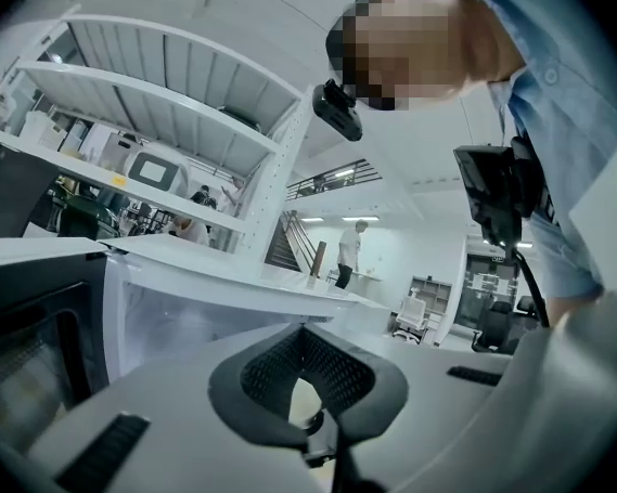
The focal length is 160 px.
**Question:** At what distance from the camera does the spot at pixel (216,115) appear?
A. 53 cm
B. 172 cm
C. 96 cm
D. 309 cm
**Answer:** A

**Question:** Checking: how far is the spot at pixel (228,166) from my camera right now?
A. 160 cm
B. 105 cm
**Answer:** B

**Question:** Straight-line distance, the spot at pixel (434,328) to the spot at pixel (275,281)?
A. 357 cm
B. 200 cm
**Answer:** A

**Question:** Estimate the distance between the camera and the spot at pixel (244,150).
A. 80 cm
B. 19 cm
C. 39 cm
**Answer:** A

